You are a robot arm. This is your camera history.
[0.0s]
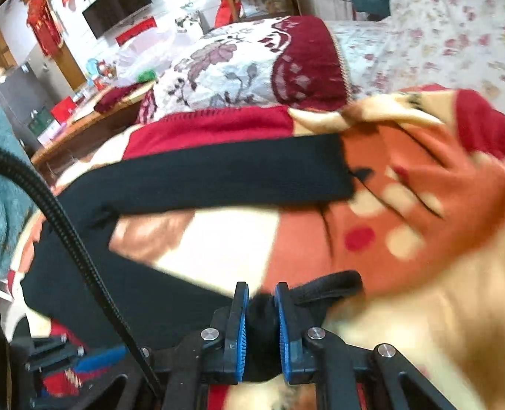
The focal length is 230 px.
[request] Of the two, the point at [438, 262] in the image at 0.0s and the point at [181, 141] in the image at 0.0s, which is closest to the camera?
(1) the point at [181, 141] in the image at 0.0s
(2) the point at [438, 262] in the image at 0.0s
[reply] 2
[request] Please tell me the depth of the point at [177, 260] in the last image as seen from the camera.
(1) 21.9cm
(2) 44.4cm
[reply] 1
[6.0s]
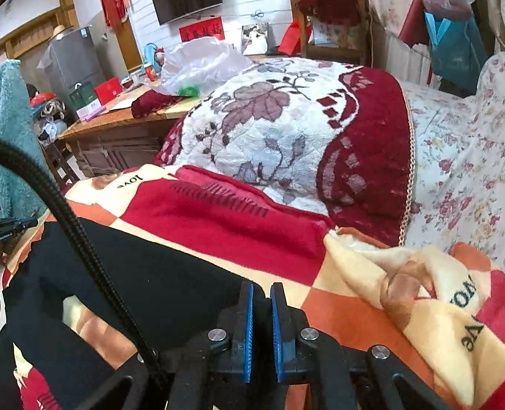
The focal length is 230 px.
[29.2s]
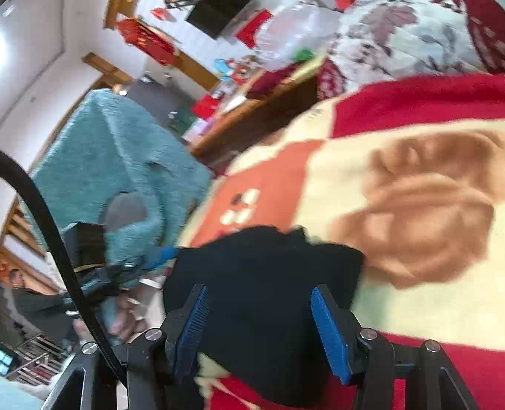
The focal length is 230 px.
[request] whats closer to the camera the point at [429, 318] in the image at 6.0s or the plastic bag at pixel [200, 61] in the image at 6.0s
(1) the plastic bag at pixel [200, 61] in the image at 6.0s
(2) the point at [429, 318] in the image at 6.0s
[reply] 2
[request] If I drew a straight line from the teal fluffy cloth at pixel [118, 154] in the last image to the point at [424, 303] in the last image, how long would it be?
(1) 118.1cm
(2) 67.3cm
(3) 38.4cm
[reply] 2
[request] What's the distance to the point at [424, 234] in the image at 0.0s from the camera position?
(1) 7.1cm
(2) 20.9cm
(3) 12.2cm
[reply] 3
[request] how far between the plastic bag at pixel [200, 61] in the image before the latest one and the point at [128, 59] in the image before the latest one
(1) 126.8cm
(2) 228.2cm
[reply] 2
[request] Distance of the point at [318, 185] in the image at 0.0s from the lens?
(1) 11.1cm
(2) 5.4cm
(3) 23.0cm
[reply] 3
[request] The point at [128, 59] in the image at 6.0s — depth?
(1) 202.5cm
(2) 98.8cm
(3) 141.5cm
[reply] 1
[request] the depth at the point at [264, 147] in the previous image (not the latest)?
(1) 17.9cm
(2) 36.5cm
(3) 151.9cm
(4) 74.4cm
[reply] 2
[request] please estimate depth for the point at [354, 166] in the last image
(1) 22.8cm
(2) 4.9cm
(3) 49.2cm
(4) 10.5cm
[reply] 1
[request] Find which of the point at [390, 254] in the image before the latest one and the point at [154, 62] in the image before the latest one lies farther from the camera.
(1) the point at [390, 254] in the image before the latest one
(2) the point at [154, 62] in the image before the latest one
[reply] 2
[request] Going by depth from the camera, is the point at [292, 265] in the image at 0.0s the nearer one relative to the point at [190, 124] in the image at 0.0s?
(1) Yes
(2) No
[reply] 1
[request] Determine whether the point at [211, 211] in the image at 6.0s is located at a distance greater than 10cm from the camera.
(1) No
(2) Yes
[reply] 2
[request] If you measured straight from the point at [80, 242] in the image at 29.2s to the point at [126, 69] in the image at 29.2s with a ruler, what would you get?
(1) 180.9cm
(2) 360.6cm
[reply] 2
